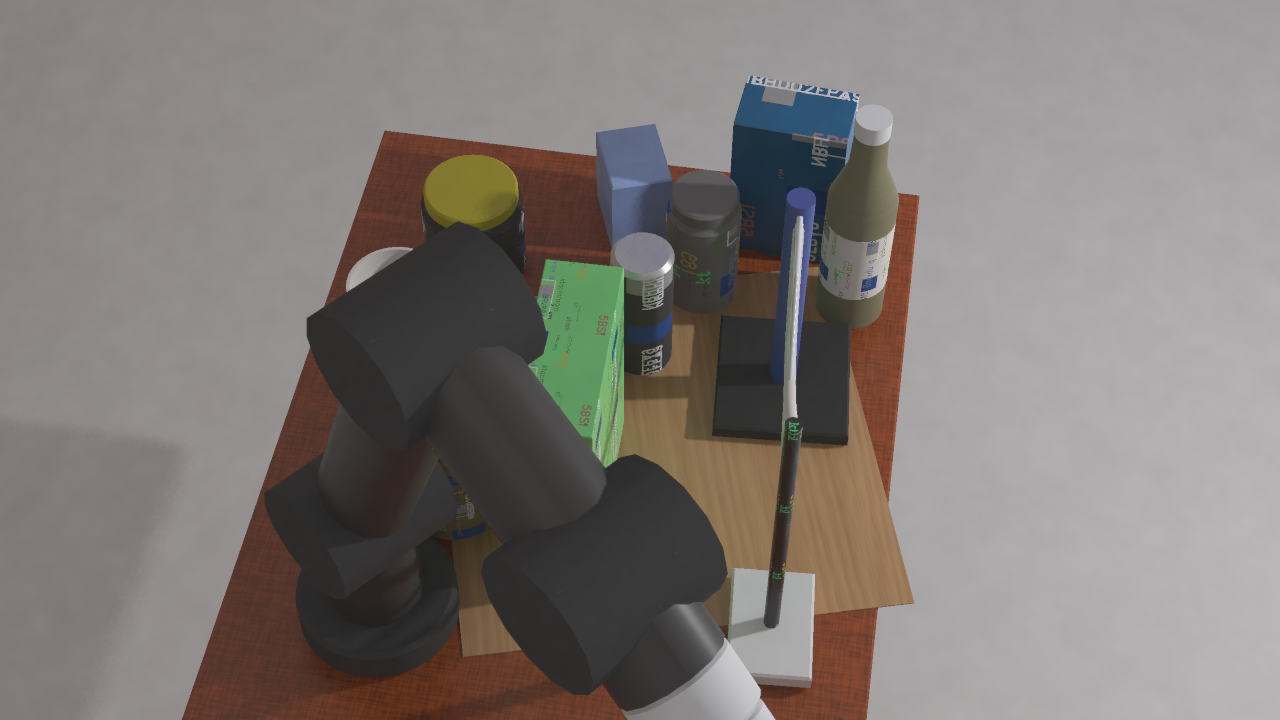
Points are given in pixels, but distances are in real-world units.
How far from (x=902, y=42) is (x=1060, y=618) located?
101.4cm

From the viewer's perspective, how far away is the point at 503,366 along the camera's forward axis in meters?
1.124

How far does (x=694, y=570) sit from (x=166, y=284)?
1711mm

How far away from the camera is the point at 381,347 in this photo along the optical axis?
1.095 meters

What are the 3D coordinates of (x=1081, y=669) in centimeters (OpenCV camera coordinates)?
(51.7, 36.3, 230.0)

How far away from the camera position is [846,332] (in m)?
1.716

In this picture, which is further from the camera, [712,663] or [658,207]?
[658,207]

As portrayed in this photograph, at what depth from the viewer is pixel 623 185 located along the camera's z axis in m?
1.731

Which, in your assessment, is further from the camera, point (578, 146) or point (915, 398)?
point (578, 146)

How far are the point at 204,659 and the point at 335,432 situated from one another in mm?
338

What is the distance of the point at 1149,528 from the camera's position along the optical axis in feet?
7.954

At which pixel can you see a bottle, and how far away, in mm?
(859, 226), 1633 mm

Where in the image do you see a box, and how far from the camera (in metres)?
[787,155], 1.691 metres

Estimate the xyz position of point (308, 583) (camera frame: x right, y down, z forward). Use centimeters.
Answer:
(-25.8, 17.4, 152.9)

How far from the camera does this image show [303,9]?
9.872 ft

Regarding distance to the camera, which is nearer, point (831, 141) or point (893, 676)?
point (831, 141)

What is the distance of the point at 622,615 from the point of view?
107.9 centimetres

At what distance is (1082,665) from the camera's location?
2.303 meters

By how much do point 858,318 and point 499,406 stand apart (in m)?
0.676
